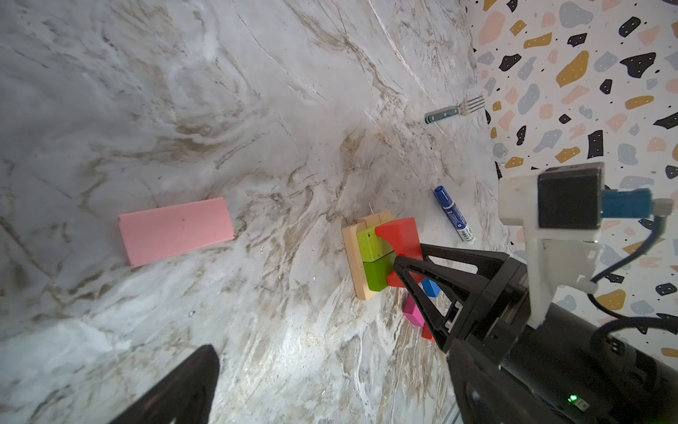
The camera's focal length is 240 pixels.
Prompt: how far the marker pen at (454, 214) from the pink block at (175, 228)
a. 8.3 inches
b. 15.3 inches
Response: b. 15.3 inches

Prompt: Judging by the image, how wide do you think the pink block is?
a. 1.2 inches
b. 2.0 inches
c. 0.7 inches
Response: a. 1.2 inches

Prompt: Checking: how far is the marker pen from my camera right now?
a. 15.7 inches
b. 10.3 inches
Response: a. 15.7 inches

